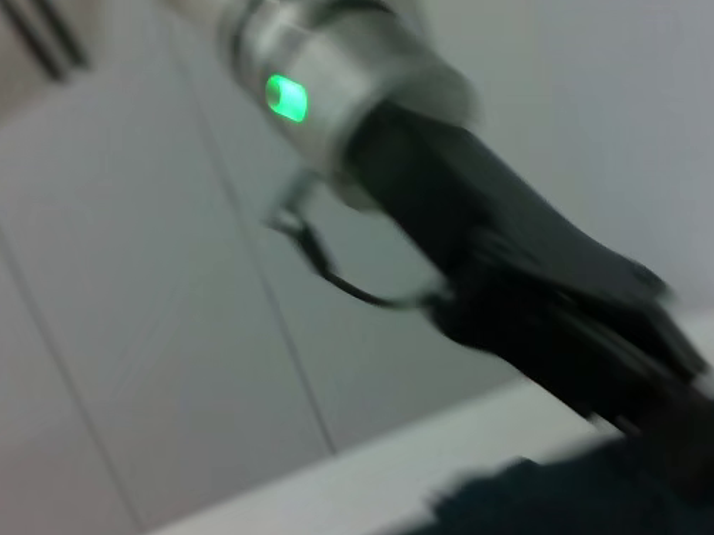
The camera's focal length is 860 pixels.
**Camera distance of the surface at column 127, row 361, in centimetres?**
138.7 cm

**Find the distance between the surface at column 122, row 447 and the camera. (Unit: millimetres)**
1424 mm

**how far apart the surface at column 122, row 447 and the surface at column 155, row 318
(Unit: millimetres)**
231 mm

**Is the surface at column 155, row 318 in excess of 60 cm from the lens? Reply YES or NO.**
YES

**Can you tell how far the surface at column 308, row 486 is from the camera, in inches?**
29.3 in

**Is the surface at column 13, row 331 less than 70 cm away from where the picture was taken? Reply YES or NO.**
NO

